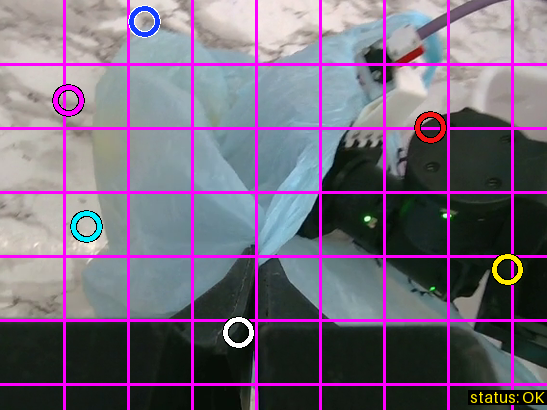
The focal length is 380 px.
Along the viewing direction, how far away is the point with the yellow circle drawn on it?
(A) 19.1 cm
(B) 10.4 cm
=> (A)
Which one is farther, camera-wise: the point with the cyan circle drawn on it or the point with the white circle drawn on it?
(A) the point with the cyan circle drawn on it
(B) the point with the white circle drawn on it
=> (A)
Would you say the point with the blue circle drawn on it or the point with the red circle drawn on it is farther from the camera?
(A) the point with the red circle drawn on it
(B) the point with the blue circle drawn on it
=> (B)
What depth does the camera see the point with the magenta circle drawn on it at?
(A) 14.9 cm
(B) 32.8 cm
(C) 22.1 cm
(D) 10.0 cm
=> (B)
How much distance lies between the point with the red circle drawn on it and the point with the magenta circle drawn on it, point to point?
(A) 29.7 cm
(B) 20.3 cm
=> (A)
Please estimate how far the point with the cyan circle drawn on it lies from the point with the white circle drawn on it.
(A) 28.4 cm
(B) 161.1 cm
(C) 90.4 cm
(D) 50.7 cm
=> (A)
